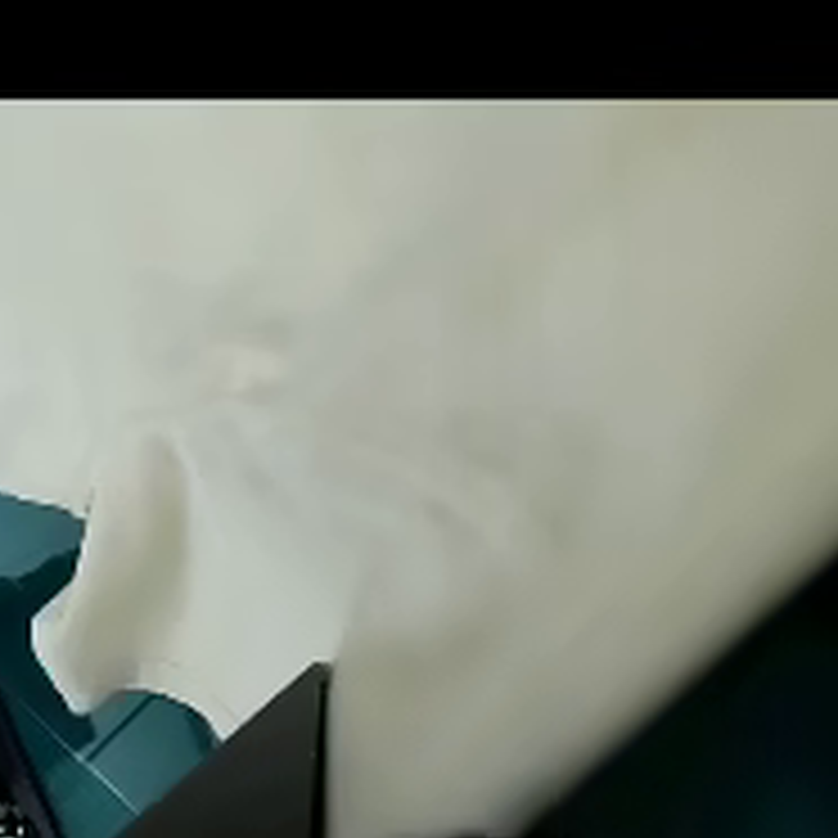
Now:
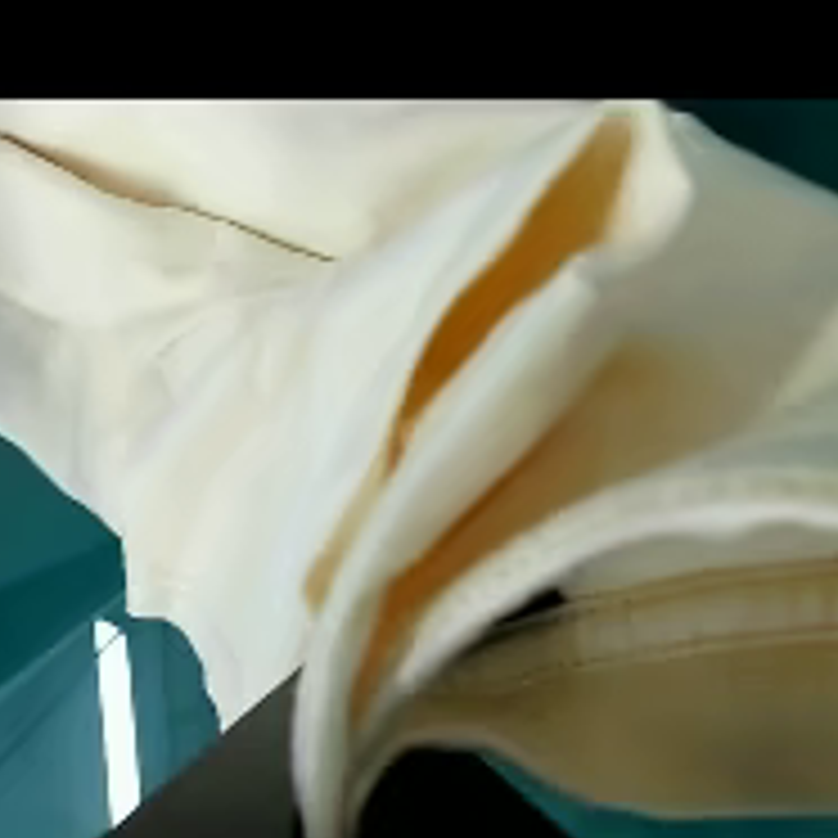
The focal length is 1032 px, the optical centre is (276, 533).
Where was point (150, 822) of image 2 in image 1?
on the gripper
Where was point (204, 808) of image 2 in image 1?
on the gripper
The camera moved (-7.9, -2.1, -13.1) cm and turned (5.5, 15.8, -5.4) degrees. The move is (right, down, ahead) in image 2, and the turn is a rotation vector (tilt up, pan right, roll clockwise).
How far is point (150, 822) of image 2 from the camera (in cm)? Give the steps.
Same point in image 1: it moves with the camera, so can't triangulate
Depth: about 11.5 cm
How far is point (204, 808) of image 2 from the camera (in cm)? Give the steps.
Same point in image 1: it moves with the camera, so can't triangulate
Depth: about 11.5 cm
